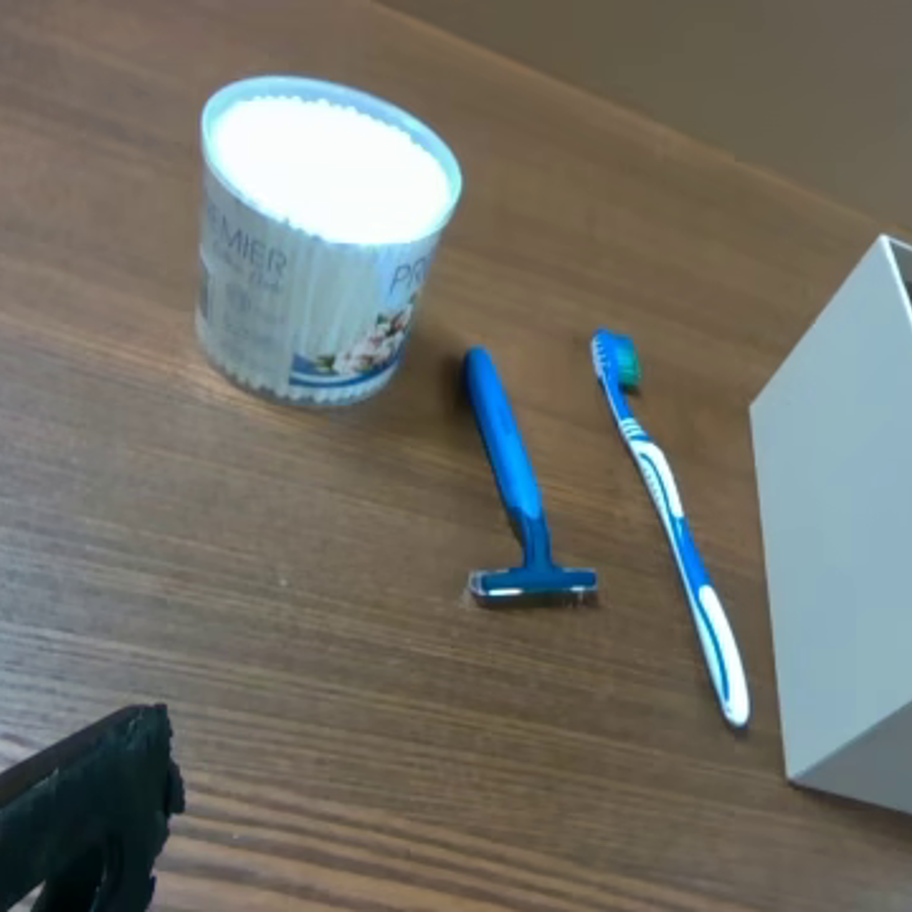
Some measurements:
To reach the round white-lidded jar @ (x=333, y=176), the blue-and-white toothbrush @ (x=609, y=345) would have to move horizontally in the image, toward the left.
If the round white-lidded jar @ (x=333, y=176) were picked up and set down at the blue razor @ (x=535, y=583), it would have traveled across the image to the right.
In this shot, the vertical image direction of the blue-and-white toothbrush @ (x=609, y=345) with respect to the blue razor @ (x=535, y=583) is up.
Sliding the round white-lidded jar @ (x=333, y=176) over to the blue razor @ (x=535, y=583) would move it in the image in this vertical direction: down.
